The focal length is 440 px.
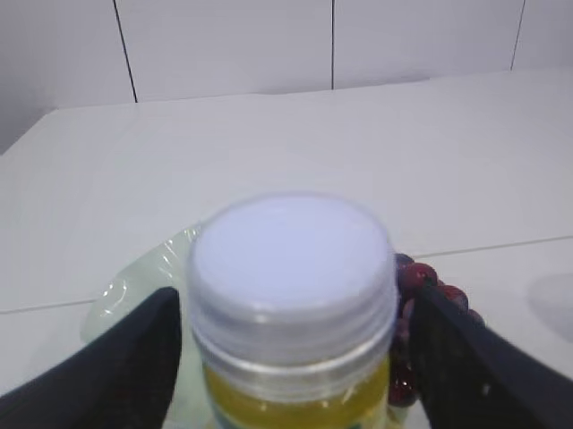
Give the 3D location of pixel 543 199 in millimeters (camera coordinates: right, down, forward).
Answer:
(281, 0, 487)

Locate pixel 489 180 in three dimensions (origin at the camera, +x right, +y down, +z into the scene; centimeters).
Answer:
(24.2, -2.2, 53.2)

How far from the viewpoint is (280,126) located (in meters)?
0.733

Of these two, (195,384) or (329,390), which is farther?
(195,384)

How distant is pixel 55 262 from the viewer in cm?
43.0

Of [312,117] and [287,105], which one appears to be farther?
[287,105]

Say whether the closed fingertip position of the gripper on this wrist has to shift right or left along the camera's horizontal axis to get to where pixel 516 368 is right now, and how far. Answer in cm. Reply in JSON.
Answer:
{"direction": "right", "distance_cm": 3.8}

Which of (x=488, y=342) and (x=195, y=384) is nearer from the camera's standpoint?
(x=488, y=342)

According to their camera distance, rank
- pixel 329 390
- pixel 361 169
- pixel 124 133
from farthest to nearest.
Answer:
1. pixel 124 133
2. pixel 361 169
3. pixel 329 390

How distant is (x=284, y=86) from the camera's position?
0.908m

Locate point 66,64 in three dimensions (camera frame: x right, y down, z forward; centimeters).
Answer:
(-41.3, -25.2, 83.2)

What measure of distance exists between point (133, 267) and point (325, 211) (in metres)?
0.267

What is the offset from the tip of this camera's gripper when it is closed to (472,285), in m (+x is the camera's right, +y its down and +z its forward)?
(0.152, 0.037, 0.250)

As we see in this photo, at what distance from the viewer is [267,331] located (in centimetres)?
7.1

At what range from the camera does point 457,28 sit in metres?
0.891

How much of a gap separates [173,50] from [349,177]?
0.484 m

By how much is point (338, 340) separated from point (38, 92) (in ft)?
3.107

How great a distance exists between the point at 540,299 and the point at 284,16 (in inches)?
26.59

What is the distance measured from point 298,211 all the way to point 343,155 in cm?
53.5

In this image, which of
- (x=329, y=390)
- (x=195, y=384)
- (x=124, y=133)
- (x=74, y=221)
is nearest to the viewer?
(x=329, y=390)

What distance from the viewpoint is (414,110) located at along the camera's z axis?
0.768 metres

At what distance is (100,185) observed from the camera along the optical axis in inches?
22.48

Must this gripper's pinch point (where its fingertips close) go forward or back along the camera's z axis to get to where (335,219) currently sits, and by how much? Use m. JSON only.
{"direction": "back", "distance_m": 0.030}

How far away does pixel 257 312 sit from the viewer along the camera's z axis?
0.233ft

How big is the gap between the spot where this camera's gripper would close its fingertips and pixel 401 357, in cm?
10.2

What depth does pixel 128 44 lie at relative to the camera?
826mm

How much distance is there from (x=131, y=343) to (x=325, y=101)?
0.787 meters
